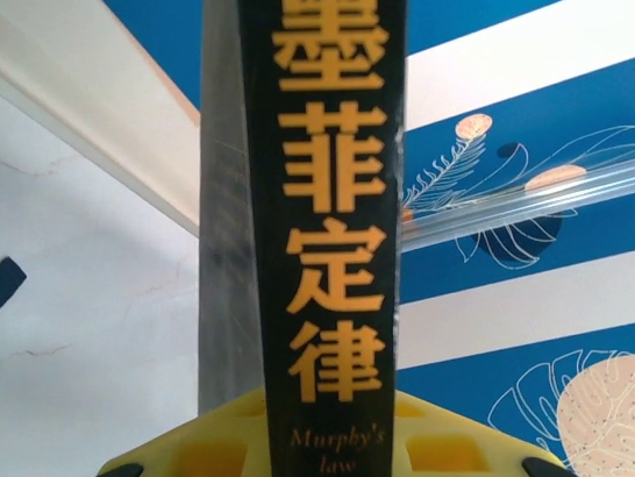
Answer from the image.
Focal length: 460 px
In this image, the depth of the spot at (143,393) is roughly 51 cm.
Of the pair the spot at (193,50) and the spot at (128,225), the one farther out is the spot at (128,225).
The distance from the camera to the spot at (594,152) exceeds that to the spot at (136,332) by 19 cm.
